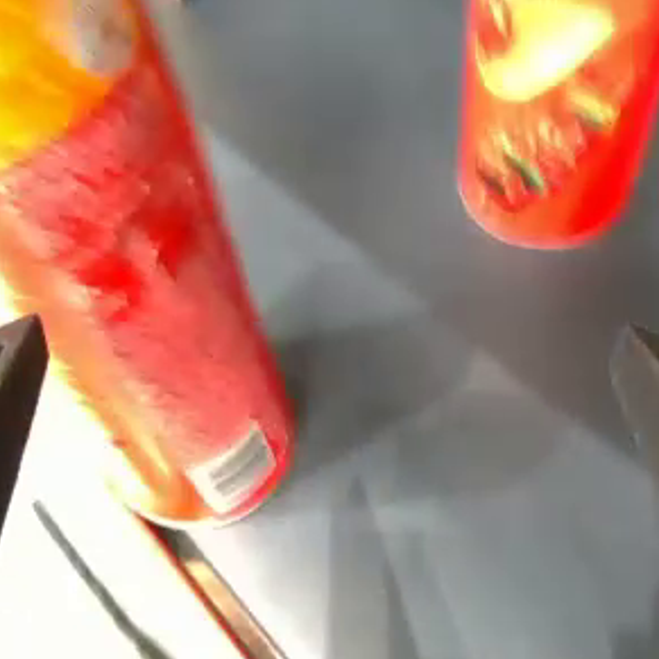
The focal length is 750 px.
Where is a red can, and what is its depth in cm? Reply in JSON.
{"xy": [574, 19], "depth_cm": 22.8}
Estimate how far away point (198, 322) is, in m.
0.197
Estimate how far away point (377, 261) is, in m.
0.329
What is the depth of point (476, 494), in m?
0.263
